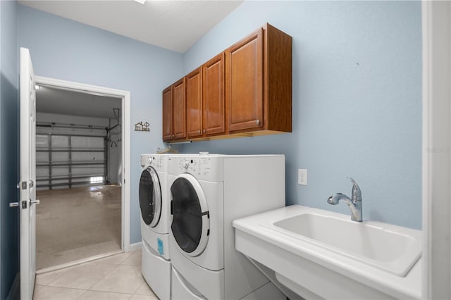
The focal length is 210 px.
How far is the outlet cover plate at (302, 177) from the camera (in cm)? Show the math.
Endpoints: (302, 168), (302, 185)
Actual span ≈ 13.1 cm
Span in pixels = 185 - 168 = 17 px
Distance = focal length × actual span / span in pixels = 210 × 13.1 / 17 = 161.8 cm
